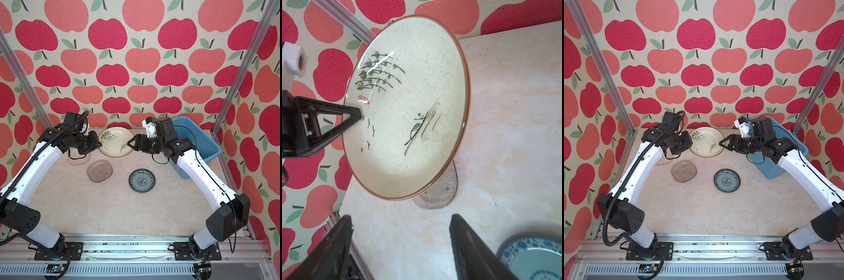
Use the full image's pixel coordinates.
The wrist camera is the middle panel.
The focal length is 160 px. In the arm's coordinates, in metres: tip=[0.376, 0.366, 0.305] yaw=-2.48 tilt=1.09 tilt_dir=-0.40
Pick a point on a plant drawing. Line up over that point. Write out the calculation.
Plant drawing: pixel (371, 73)
Where the gripper would land: (506, 211)
Offset right in the picture ≈ -0.067 m
Offset up in the picture ≈ 0.166 m
Picture right, in the arm's axes = (cos(yaw), sin(yaw)) = (cos(-2.48), sin(-2.48)) = (-0.789, -0.614)
Picture up, in the arm's axes = (-sin(yaw), cos(yaw)) = (0.614, -0.789)
Move = offset right × picture right + offset up × picture up = -0.067 × (-0.789, -0.614) + 0.166 × (0.614, -0.789) = (0.155, -0.090) m
New position = tip + move = (0.376, 0.366) + (0.155, -0.090) = (0.531, 0.276) m
Distance to move = √(0.155² + (-0.090)²) = 0.179 m
Already lined up (within 0.02 m)? 0.179 ≥ 0.02, so no
